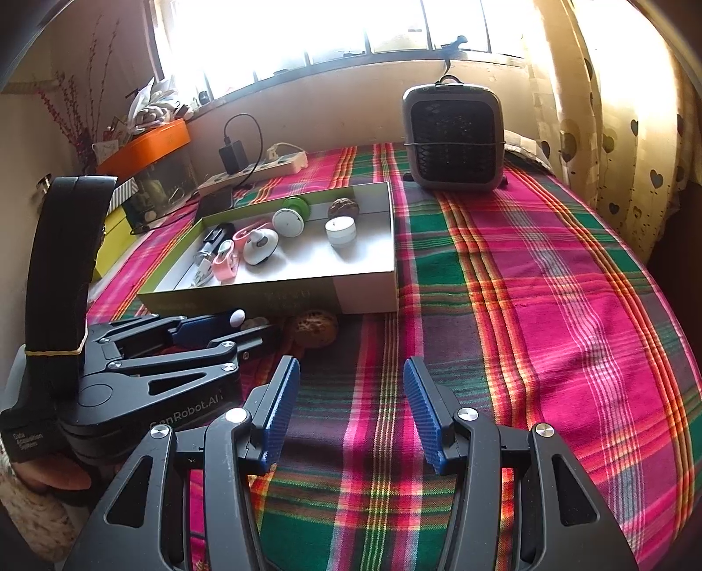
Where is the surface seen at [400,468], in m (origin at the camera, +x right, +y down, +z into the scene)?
(0.024, 0.083, 0.107)

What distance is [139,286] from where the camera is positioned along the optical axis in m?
0.294

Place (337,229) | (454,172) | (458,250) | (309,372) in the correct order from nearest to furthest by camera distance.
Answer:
(309,372) → (458,250) → (337,229) → (454,172)

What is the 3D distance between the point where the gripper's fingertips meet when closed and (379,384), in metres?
0.026

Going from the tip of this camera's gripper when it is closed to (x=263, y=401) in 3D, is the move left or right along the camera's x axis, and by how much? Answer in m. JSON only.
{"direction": "left", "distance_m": 0.031}

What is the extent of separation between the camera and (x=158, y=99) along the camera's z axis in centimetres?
39.9

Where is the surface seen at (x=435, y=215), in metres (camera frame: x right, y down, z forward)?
(0.089, -0.082, 0.262)

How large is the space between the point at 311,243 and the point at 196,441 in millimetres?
216

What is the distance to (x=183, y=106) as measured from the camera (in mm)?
464

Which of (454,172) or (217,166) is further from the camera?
(217,166)

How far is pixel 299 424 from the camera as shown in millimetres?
134

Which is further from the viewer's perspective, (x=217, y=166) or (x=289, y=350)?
(x=217, y=166)

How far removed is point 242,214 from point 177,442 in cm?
28.2

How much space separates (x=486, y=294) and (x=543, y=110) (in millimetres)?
452

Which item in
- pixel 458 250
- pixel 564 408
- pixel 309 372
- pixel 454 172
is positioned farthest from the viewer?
pixel 454 172

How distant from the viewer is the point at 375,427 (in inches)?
4.93

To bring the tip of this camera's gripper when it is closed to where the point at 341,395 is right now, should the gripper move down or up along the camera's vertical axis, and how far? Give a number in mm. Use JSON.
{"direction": "down", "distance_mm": 20}

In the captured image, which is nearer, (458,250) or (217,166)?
(458,250)

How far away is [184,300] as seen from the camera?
0.193 m

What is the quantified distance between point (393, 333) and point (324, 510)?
4.39 inches

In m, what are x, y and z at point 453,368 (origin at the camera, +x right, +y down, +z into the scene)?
(0.059, 0.042, 0.141)

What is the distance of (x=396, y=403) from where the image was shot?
0.440ft

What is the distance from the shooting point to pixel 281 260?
24.9cm

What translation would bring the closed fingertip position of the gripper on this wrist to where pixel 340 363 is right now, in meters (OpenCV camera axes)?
(-0.006, 0.005, 0.030)

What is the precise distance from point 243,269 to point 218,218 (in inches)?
4.09

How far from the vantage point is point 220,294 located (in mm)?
184

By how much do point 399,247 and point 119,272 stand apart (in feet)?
1.564
